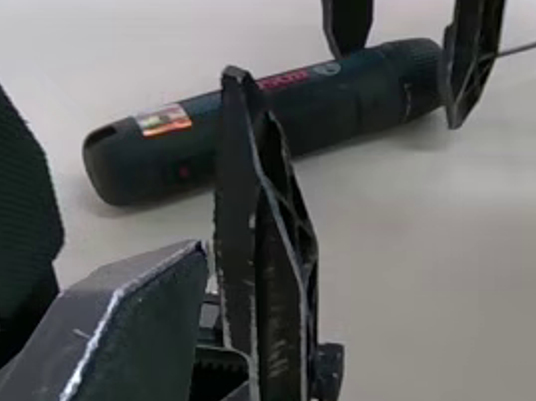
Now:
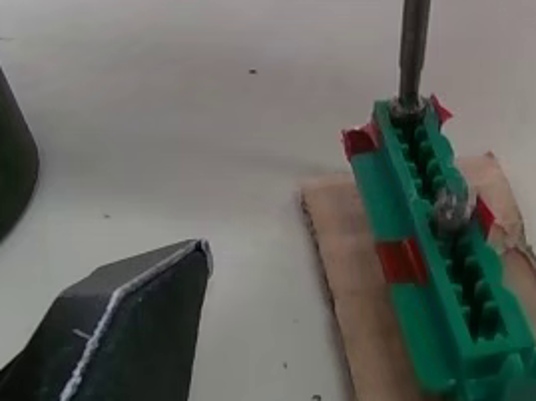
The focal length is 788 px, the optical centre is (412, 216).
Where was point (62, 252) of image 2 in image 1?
out of view
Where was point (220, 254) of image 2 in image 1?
out of view
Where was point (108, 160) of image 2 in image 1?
out of view
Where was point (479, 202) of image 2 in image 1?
out of view
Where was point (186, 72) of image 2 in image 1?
out of view
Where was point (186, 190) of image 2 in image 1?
out of view
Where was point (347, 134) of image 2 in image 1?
out of view
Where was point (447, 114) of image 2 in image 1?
out of view
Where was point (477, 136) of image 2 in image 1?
out of view
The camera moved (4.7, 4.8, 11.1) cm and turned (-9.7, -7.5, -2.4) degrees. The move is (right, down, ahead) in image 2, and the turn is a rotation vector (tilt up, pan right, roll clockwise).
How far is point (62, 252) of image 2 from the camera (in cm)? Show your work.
Match in image 1: out of view, so can't triangulate
Estimated depth ≈ 11.3 cm
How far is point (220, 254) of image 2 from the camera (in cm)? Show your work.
Match in image 1: out of view, so can't triangulate
Estimated depth ≈ 11.4 cm
